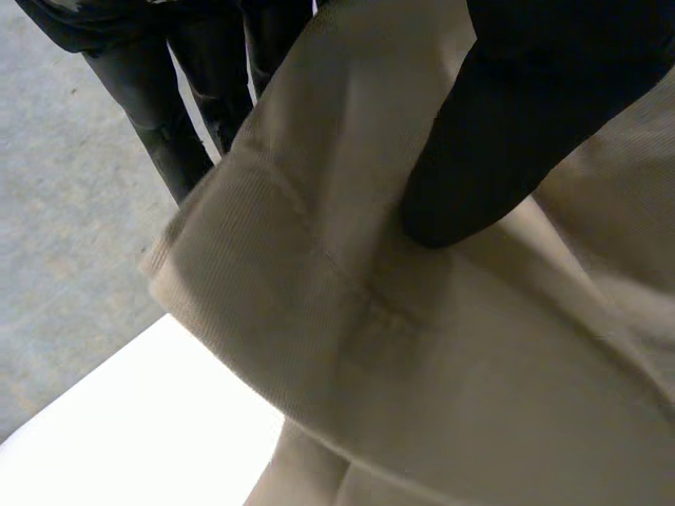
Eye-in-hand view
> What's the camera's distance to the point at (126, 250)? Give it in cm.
It's roughly 60.8 cm from the lens.
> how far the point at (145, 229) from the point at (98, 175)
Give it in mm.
Roughly 95 mm.
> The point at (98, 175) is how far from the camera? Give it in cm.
Depth: 57.0 cm.
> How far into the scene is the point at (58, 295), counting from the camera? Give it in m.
Roughly 0.587 m.
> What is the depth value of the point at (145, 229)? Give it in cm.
61.2 cm.
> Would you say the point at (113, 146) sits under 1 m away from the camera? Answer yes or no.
Yes.
